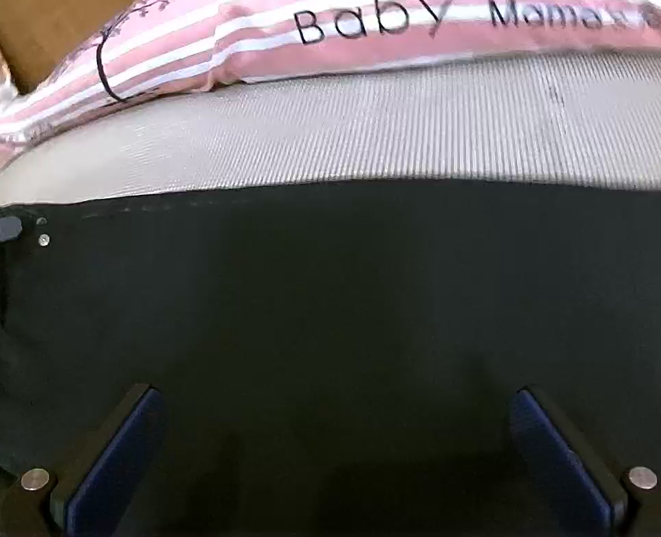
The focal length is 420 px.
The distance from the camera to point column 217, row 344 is 18 cm.
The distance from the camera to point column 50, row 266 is 25 cm.
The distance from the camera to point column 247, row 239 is 21 cm.
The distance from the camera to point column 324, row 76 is 26 cm.
